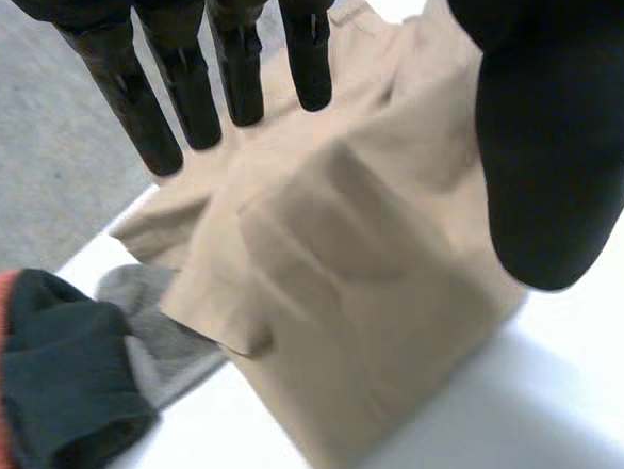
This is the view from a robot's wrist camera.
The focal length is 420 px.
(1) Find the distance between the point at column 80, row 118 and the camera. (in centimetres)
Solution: It's roughly 60.6 centimetres from the lens.
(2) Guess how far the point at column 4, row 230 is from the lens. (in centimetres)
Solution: Roughly 59.2 centimetres from the viewpoint.
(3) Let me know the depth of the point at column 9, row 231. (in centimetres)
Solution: Somewhere near 59.5 centimetres.
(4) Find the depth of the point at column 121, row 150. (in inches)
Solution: Approximately 25.4 inches.
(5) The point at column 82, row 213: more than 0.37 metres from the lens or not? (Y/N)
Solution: Y.
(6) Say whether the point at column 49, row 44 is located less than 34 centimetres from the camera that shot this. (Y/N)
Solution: N.
